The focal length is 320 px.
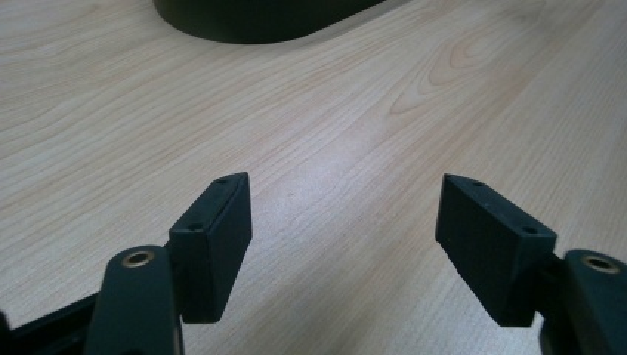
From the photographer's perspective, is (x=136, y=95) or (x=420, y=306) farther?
(x=136, y=95)

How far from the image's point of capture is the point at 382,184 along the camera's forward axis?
0.16m

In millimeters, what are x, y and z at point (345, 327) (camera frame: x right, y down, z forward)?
(12, 55, 117)

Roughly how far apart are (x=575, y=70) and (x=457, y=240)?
0.775 ft

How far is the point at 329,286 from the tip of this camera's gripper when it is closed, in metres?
0.04

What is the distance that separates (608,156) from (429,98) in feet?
0.35

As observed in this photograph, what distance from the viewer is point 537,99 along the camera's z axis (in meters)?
0.21

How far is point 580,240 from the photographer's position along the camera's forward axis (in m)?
0.15

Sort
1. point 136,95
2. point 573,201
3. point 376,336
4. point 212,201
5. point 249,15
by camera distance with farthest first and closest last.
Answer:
point 249,15, point 136,95, point 573,201, point 376,336, point 212,201

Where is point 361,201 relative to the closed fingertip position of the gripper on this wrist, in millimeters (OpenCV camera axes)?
(13, 5, 39)

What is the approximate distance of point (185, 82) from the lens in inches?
7.64

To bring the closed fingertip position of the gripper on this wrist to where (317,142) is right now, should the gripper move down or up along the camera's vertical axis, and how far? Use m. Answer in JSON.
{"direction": "up", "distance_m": 0.025}

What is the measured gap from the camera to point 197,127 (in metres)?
0.17

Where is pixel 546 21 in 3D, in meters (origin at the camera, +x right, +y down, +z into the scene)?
(0.208, -0.138, 0.282)

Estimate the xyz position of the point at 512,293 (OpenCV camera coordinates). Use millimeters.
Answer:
(43, 25, 69)

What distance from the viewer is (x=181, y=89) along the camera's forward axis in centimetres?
18.9

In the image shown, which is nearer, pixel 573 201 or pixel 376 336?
pixel 376 336

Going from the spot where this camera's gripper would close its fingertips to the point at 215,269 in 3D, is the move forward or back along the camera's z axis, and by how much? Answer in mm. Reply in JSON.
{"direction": "back", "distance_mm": 43}

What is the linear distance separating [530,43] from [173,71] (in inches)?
10.70

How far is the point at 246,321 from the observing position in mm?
116

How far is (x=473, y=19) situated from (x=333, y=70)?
0.502 ft

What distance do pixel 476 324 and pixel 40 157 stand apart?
0.21 metres

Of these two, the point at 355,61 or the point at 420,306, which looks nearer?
the point at 420,306

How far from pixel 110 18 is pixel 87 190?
0.510 feet

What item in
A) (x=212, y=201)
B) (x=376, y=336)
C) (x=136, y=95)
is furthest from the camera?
(x=136, y=95)

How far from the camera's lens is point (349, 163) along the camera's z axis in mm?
165

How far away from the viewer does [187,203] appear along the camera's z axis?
5.66 inches
